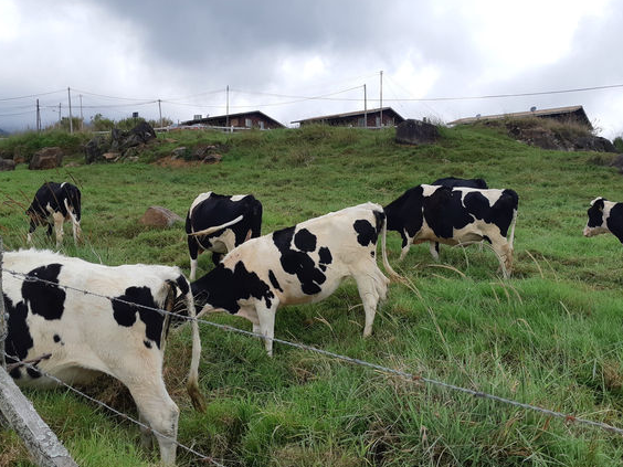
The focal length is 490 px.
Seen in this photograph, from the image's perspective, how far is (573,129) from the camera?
2965 centimetres

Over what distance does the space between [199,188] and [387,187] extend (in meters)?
6.81

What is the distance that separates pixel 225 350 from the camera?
492 centimetres

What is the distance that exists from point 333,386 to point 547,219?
33.5ft

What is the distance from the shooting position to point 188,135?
28.8 metres

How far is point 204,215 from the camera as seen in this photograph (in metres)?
8.33

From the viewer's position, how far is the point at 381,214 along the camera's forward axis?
6.17 m

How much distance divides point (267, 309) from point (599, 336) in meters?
3.26

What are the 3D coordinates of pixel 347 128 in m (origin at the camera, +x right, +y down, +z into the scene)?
(2.03, -5.93, 28.08)

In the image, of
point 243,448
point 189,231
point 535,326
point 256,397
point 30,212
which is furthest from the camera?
point 30,212

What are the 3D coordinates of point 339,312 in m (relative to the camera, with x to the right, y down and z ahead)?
(0.34, 0.96, 5.95)

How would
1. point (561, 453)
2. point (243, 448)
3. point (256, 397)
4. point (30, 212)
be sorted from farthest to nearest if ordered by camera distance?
point (30, 212) > point (256, 397) > point (243, 448) > point (561, 453)

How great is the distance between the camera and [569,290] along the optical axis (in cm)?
583

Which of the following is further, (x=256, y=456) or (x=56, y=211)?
(x=56, y=211)

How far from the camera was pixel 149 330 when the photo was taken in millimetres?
3288

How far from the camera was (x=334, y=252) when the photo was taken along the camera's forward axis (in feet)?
18.4

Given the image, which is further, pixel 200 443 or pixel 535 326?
pixel 535 326

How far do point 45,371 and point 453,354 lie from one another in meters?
3.09

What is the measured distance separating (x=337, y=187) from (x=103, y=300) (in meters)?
14.6

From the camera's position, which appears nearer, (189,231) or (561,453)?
(561,453)

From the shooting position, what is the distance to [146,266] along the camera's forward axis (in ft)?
12.2

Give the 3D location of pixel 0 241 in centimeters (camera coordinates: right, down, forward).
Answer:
(-173, 4, 271)

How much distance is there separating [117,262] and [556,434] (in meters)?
6.28
